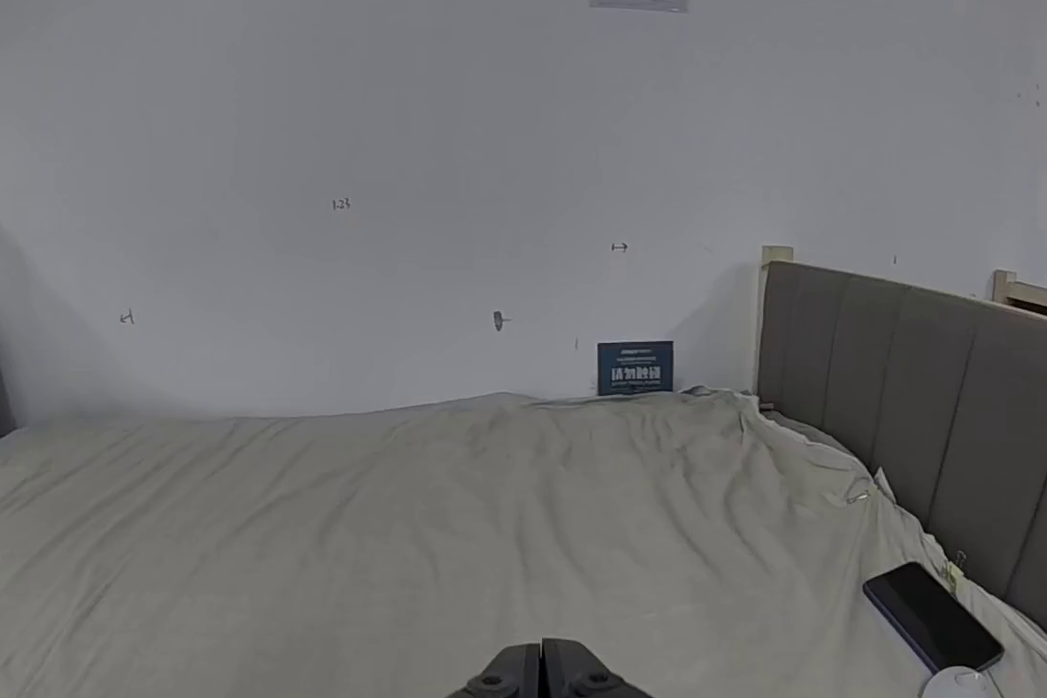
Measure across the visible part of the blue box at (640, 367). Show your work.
True size ≈ 17.9 cm
Opposite edges: (597, 369), (673, 366)
Size in pixels = √((673 − 597)² + (369 − 366)²) = 76 px
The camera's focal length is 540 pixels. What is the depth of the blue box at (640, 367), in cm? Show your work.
Depth = focal length × true size ÷ size in pixels = 540 × 17.9 ÷ 76 = 127.2 cm
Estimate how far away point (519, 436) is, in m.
0.973
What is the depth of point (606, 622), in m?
0.507
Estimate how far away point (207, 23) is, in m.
0.896
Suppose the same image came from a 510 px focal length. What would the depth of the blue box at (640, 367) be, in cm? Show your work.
Depth = focal length × true size ÷ size in pixels = 510 × 17.9 ÷ 76 = 120.1 cm
